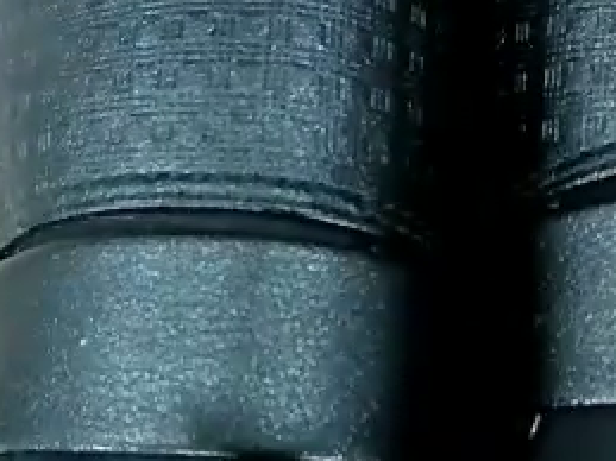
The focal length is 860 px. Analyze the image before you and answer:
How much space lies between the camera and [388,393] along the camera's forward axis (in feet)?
0.295

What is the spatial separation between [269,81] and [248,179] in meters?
0.011

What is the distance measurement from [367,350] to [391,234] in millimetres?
13

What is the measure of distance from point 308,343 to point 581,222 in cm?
3.3

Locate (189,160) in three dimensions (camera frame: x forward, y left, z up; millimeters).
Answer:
(91, 13, 7)

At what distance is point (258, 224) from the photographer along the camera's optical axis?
0.294 ft

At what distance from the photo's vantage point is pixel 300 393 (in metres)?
0.086

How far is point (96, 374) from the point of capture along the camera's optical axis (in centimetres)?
8.8

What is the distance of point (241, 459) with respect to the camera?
0.085m

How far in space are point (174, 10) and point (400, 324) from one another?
42 mm

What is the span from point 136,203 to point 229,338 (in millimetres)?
18

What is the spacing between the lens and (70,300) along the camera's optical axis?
0.297 feet

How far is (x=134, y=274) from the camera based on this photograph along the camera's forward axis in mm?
89

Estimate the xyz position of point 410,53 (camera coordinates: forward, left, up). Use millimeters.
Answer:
(96, -11, 20)

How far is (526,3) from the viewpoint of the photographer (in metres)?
0.096

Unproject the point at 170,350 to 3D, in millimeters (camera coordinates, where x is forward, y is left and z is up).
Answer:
(87, 14, -12)

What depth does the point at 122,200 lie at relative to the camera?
0.302 feet

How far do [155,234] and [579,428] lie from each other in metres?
0.050
